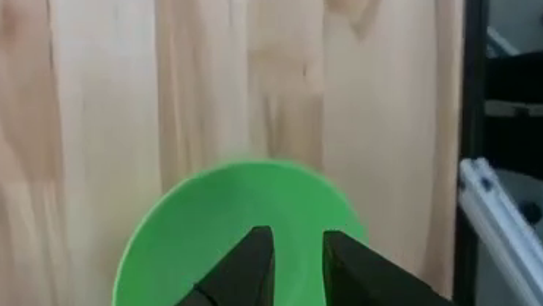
<question>Along the viewing direction, how far away is point (186, 53)?</question>
<answer>0.23 m</answer>
<question>Along the viewing direction, how far away is point (70, 112)?</question>
<answer>0.21 m</answer>
<question>Along the viewing direction, how far away is point (316, 38)?</question>
<answer>0.26 m</answer>
<question>Along the viewing direction, how far away is point (312, 268)?</question>
<answer>0.24 m</answer>
